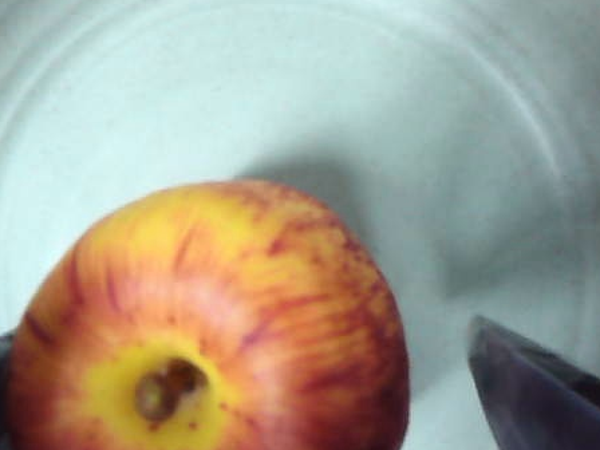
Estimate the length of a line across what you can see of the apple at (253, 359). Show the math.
Physical span ≈ 6.3 cm
Endpoints: (11, 359), (406, 359)
Apparent span = 406 − 11 = 395 px
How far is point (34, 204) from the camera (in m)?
0.15
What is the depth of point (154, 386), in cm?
8.9
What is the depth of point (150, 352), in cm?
8.9
